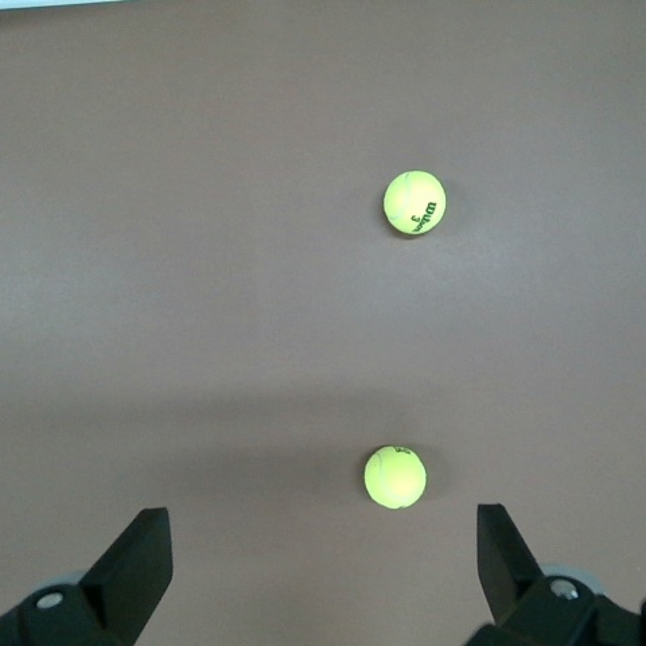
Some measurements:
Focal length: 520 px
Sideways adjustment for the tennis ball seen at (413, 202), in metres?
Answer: 0.073 metres right
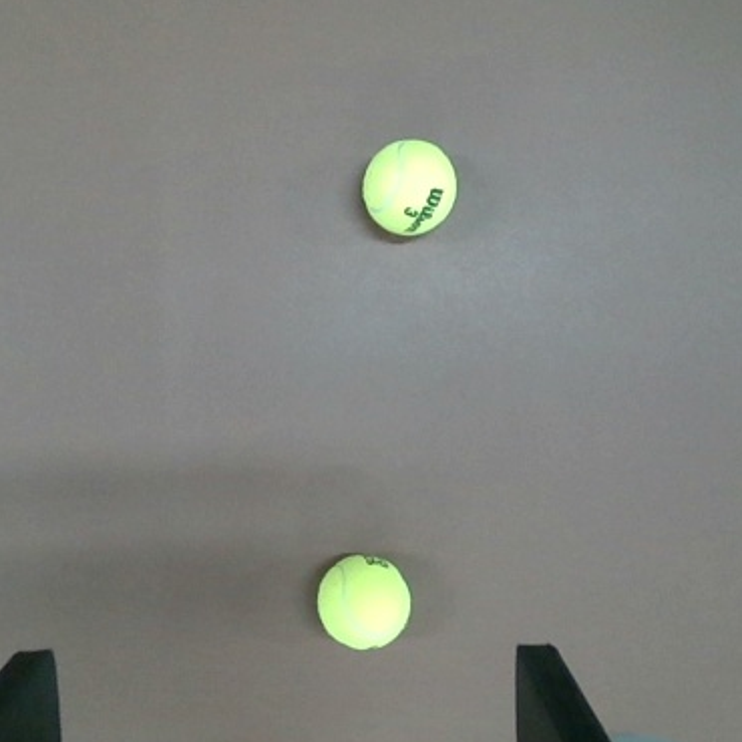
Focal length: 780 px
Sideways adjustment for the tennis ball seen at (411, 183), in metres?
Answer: 0.065 metres right
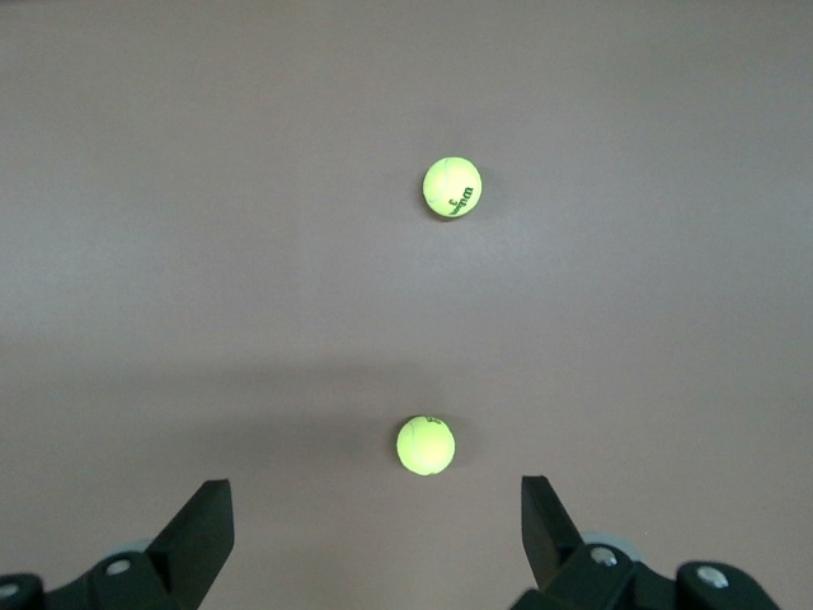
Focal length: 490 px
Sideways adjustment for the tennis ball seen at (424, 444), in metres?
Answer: 0.032 metres right
